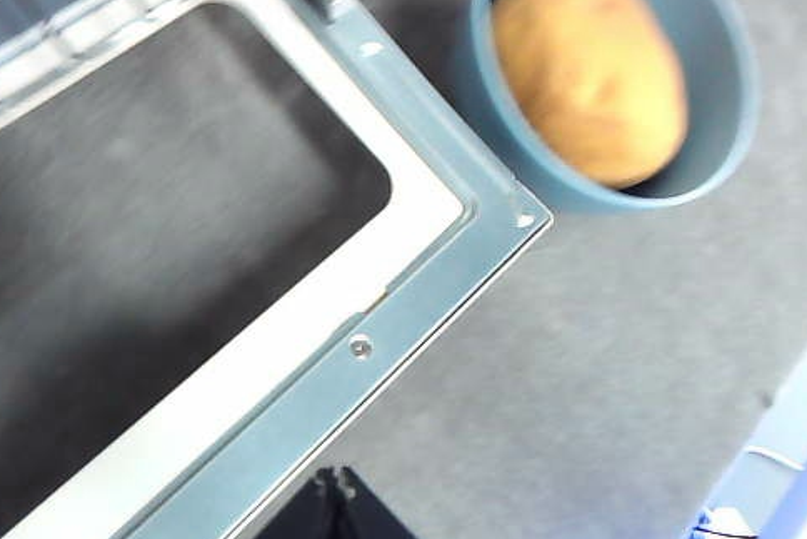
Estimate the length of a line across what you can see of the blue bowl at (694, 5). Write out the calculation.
Actual size: about 12.1 cm
Opposite edges: (454, 75), (756, 75)
Size in pixels = 756 - 454 = 302 px
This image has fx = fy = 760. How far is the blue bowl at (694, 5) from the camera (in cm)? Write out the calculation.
Depth = focal length * actual size / size in pixels = 760 * 12.1 / 302 = 30.5 cm
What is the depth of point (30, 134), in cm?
26.4
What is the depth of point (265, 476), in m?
0.218
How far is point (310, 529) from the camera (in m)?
0.104
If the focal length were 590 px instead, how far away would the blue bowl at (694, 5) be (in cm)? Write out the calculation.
Depth = focal length * actual size / size in pixels = 590 * 12.1 / 302 = 23.6 cm
